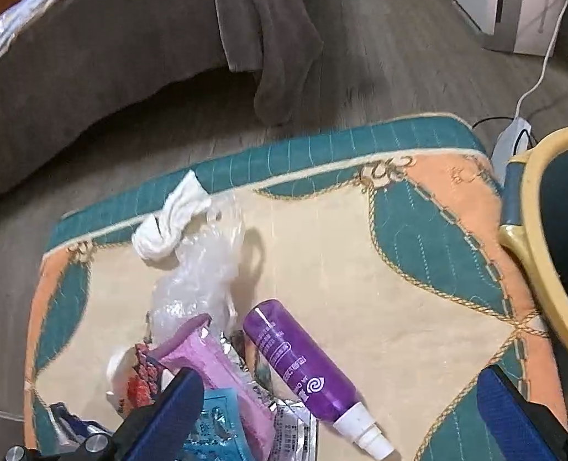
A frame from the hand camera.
- Locate the purple spray bottle with one point.
- (306, 370)
- Is distance camera to the grey-brown cover located at (96, 44) smaller than 20 cm? (yes/no)
- no
- What distance separates the point at (298, 73) from the camera? In centimetres, please.
- 72.7 cm
- Where in the image do you see a pink packet, and how far from the camera (in centimetres)?
- (229, 381), 17.6 cm
